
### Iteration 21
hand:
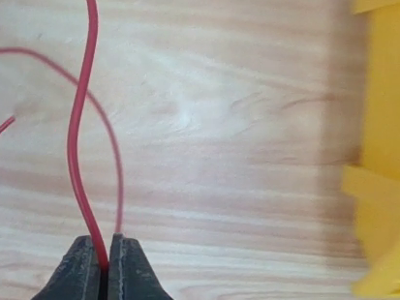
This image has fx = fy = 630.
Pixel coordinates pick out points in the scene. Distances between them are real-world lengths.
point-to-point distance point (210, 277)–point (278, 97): 0.100 metres.
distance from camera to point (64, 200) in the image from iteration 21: 0.316 metres.

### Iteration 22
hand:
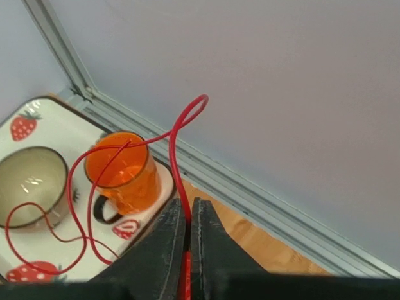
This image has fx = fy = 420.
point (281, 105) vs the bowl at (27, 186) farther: The bowl at (27, 186).

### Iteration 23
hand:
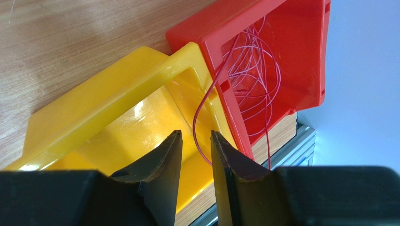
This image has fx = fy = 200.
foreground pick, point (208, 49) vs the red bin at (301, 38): Point (208, 49).
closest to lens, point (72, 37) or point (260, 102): Point (72, 37).
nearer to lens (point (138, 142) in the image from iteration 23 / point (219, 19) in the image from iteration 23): Point (219, 19) in the image from iteration 23.

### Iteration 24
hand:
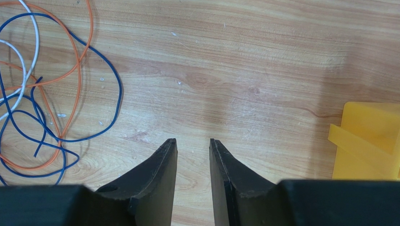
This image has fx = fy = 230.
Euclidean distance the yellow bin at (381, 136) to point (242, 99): 0.098 metres.

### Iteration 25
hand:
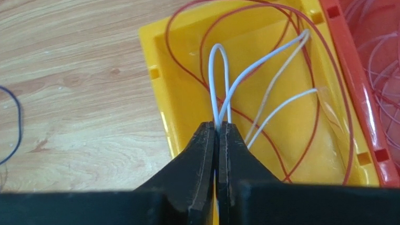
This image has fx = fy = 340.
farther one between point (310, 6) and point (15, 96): Point (15, 96).
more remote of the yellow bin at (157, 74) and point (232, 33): Point (232, 33).
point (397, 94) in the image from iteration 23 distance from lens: 0.283 metres.
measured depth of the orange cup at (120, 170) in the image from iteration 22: 0.578 metres.
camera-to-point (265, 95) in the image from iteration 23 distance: 0.274 metres.
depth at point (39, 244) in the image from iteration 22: 0.577 metres.
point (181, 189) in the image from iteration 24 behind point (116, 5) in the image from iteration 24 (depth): 0.031 metres.
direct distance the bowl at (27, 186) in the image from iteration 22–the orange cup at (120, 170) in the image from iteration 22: 0.145 metres.
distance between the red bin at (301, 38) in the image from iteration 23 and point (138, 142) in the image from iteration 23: 0.187 metres.
